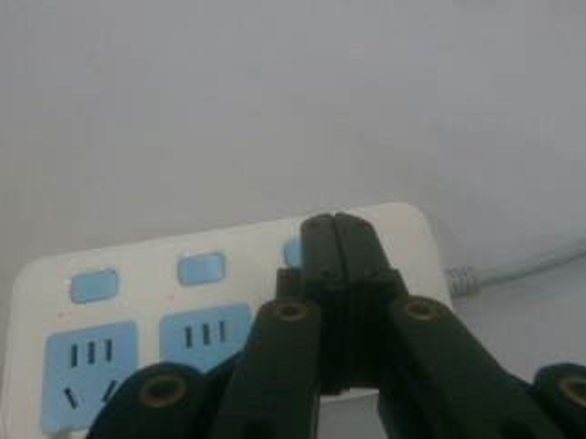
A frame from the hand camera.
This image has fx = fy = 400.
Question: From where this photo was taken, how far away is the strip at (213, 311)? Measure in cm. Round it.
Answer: Looks like 15 cm.

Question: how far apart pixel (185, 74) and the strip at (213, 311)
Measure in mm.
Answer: Straight line: 145 mm.

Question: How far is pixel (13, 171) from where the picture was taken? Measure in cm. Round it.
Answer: Looks like 21 cm.

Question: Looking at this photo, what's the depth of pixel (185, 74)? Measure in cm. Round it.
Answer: Somewhere near 23 cm.

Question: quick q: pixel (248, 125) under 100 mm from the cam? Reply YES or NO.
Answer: NO.

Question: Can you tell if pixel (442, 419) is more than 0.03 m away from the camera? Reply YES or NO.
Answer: YES.

